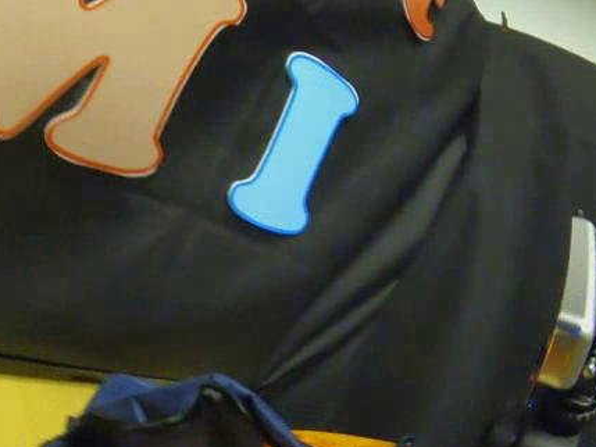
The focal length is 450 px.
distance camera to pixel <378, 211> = 82 centimeters.
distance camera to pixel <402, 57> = 75 centimeters.
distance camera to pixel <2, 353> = 44 centimeters.
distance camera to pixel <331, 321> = 82 centimeters.
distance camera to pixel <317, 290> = 79 centimeters.
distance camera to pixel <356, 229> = 80 centimeters.
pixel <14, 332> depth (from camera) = 44 centimeters.
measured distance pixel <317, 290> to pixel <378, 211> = 20 centimeters.
